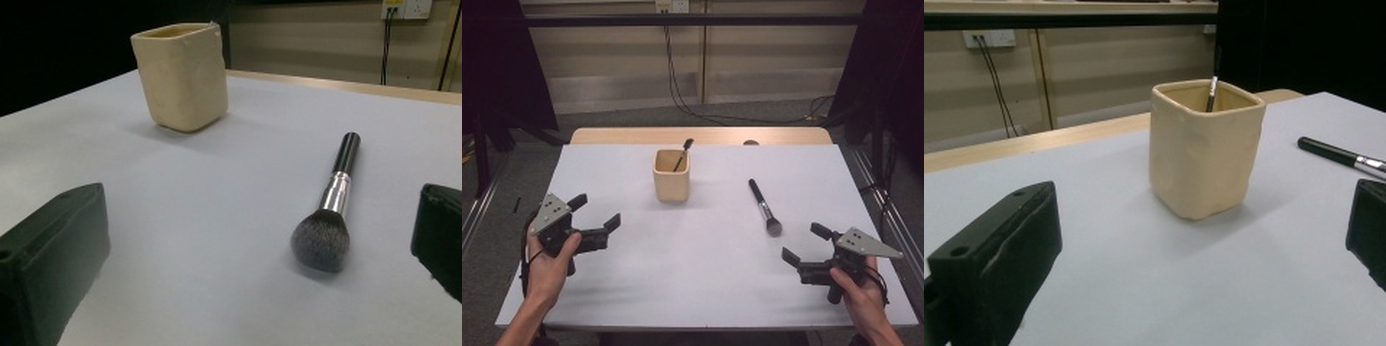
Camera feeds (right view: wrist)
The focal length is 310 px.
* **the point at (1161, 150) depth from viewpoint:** 28 cm
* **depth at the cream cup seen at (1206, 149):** 24 cm
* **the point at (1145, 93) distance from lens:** 172 cm
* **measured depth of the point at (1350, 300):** 22 cm
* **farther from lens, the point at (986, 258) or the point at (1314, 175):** the point at (1314, 175)
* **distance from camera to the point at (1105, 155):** 39 cm
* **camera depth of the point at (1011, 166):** 36 cm
